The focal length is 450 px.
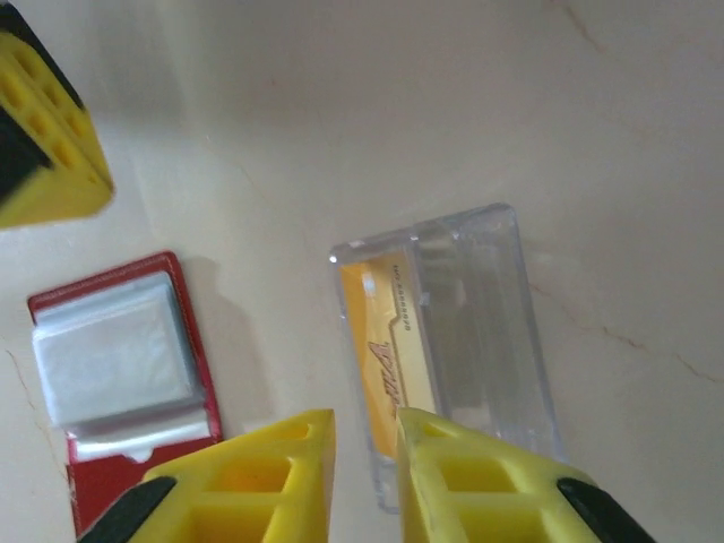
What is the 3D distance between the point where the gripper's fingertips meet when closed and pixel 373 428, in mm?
115

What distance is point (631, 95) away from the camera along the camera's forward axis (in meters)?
0.180

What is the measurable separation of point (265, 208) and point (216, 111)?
5.8 centimetres

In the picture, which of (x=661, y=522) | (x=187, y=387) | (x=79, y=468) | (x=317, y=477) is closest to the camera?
(x=317, y=477)

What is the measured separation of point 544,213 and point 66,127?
0.190 metres

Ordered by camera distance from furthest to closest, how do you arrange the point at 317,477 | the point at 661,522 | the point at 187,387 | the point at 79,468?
the point at 79,468
the point at 187,387
the point at 661,522
the point at 317,477

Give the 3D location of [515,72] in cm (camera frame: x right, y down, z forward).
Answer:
(6.7, -8.6, 19.1)

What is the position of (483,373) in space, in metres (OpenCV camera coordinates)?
(0.055, 0.046, 0.198)

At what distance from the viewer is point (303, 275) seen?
0.219m

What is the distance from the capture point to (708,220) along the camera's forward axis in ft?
0.571

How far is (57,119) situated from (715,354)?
26.4 cm

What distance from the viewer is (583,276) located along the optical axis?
186mm

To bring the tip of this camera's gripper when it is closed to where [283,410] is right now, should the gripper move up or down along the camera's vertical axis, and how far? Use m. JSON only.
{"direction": "down", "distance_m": 0.036}

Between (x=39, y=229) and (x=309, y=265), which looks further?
(x=39, y=229)

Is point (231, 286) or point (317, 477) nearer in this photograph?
point (317, 477)

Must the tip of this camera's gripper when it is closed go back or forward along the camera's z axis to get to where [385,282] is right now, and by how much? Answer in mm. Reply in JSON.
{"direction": "forward", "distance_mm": 81}

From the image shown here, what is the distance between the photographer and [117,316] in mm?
239

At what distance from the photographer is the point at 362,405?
212 mm

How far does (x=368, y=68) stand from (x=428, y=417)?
174mm

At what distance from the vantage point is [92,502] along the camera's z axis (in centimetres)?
25.0

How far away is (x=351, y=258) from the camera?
0.212 metres

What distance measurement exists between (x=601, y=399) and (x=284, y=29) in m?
0.224

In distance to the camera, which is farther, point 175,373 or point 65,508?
point 65,508

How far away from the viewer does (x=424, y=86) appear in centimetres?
20.1

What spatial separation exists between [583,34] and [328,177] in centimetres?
12.5

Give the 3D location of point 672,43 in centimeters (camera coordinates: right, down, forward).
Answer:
(12.5, -9.1, 17.6)

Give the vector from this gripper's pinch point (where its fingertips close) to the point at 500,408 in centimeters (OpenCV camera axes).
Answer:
(6.1, 2.7, 10.2)
